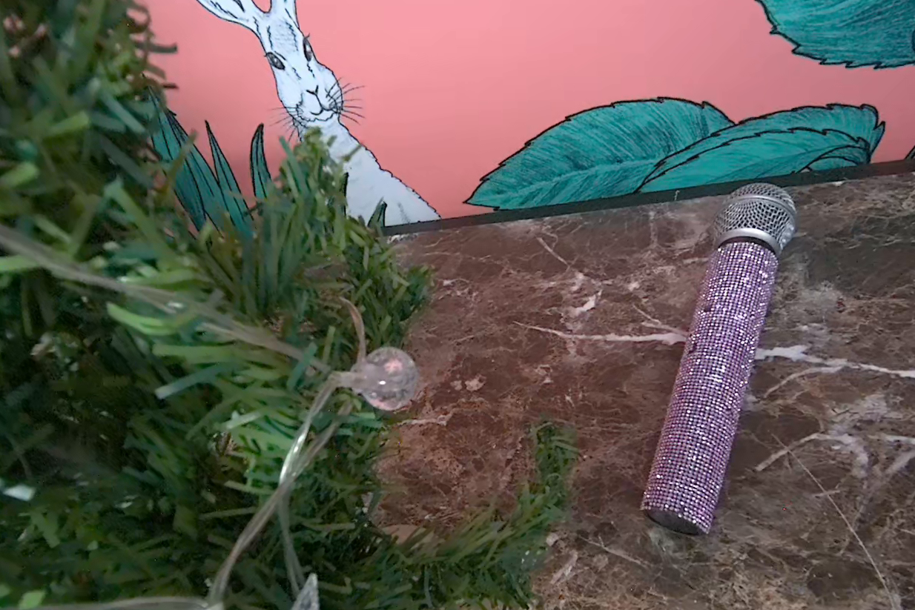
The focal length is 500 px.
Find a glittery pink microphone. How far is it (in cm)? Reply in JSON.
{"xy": [755, 224], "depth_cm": 33.3}
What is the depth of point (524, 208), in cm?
51.6
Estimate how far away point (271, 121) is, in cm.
50.1
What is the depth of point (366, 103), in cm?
46.5
